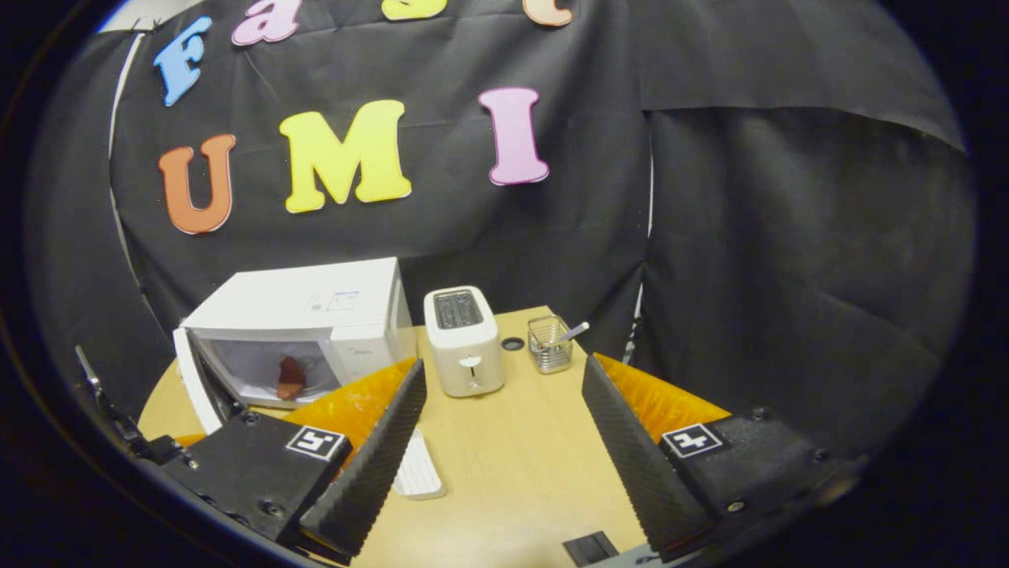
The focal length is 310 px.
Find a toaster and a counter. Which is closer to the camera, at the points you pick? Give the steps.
Toaster: at (463, 341), depth ≈ 50.4 cm
Counter: at (508, 461), depth ≈ 39.1 cm
Depths: 39.1 < 50.4
Answer: counter
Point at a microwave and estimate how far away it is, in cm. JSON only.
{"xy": [301, 333], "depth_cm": 39.1}
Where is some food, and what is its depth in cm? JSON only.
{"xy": [289, 377], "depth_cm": 49.3}
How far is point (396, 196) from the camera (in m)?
0.824
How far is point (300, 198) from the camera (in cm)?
74.4
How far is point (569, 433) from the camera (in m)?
0.440
